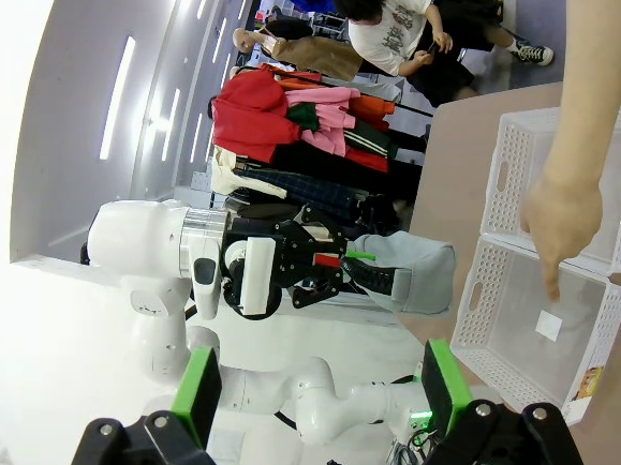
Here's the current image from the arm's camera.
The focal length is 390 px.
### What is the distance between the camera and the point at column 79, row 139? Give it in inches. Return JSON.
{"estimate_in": 92.5}

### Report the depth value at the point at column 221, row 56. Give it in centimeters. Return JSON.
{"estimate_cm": 621.5}

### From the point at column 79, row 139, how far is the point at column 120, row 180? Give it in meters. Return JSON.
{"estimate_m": 1.102}

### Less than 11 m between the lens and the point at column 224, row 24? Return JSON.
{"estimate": true}

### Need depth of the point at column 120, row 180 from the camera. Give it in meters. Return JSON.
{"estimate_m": 3.422}

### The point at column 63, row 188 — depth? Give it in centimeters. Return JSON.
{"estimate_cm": 226.7}

